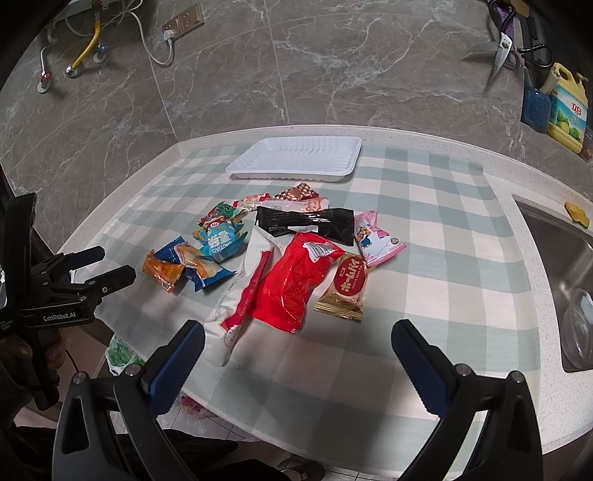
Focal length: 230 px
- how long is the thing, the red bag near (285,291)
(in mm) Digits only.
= 111
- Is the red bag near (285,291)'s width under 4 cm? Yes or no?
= No
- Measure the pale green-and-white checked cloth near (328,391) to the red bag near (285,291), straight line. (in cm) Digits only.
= 11
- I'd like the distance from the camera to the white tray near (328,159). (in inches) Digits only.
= 19
